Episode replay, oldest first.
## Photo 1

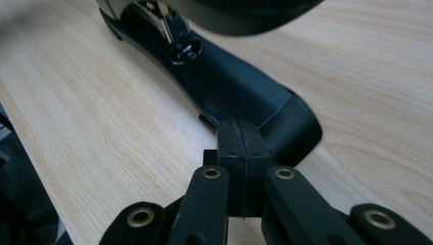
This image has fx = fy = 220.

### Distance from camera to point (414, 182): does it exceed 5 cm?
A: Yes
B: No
A

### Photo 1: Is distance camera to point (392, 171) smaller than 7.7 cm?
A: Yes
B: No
B

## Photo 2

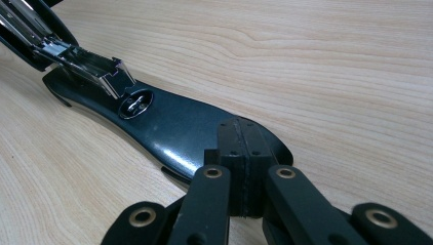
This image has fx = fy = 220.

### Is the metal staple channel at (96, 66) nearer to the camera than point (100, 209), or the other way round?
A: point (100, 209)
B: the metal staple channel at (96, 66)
A

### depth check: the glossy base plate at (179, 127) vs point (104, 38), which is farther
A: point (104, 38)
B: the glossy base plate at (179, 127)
A

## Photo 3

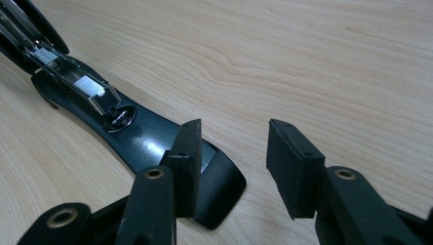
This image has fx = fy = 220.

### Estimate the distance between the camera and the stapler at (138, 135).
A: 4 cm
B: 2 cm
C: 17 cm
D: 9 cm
C

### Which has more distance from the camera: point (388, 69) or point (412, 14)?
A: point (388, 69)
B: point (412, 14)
B

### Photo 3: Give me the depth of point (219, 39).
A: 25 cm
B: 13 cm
A

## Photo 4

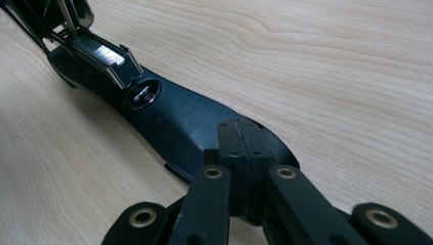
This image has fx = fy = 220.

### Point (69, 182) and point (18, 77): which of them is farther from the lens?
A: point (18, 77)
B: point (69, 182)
A

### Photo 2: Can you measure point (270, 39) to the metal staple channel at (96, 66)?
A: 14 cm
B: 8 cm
A

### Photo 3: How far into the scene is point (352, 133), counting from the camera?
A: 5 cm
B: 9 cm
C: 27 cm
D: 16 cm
D

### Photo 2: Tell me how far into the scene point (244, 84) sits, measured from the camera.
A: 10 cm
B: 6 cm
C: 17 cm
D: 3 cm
C

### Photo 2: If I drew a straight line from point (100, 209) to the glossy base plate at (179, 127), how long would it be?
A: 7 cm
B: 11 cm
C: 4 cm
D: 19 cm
A

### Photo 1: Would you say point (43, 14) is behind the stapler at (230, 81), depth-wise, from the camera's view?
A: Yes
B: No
A

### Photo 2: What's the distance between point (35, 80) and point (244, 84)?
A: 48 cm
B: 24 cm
B

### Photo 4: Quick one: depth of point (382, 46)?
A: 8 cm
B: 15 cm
B

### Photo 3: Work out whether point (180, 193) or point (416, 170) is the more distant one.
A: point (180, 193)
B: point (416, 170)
B

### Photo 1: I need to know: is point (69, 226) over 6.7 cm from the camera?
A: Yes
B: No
A

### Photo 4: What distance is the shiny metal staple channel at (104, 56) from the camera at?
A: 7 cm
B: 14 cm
B

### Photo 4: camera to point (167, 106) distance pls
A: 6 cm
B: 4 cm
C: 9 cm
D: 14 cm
D

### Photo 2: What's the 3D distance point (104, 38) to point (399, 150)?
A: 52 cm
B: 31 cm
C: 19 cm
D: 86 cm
B

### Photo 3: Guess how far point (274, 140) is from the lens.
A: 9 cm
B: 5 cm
A

